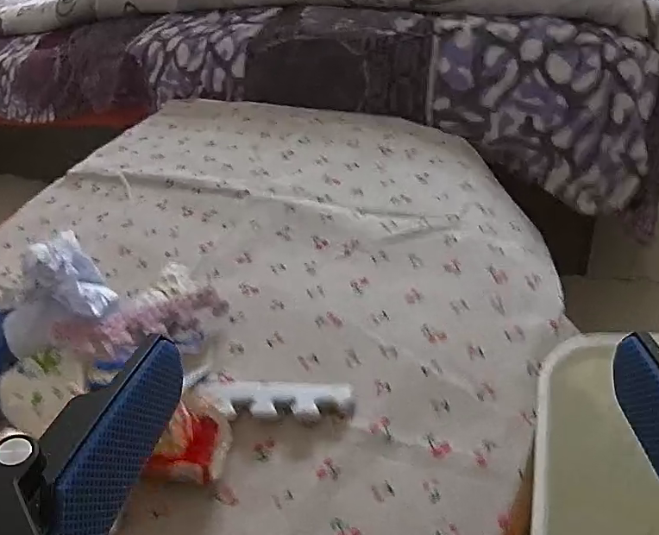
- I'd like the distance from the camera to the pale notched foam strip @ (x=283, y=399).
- 33.5 centimetres from the camera.
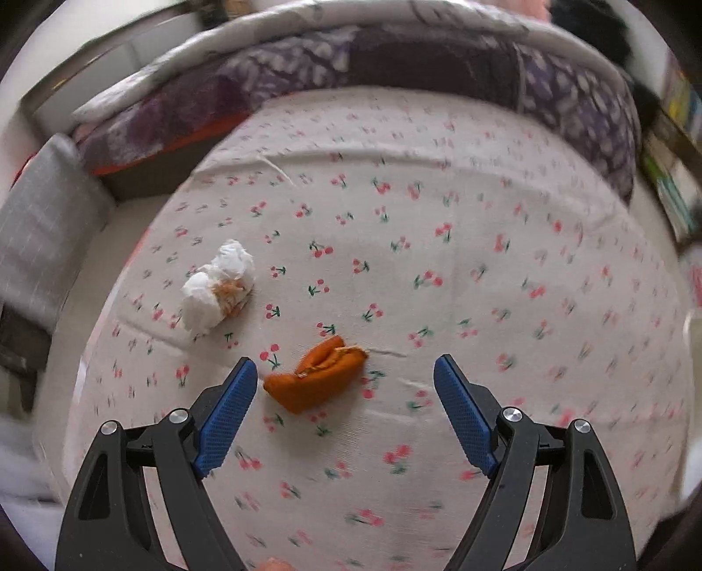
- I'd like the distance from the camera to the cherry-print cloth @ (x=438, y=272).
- 17.1 centimetres from the camera.
